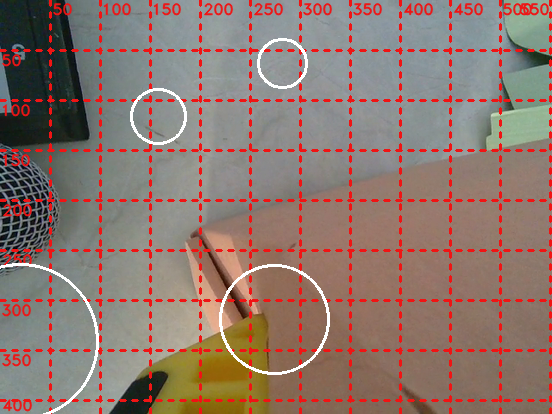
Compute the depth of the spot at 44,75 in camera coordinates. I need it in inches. 4.4
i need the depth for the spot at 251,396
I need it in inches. 2.2
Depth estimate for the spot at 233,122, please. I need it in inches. 7.0
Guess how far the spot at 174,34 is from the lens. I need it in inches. 6.7
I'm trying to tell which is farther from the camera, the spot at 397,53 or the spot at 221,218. spot at 397,53
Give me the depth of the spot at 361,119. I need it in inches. 8.3
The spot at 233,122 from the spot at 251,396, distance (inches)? 5.7
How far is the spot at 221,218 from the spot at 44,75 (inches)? 3.7
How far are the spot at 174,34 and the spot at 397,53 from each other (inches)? 5.7
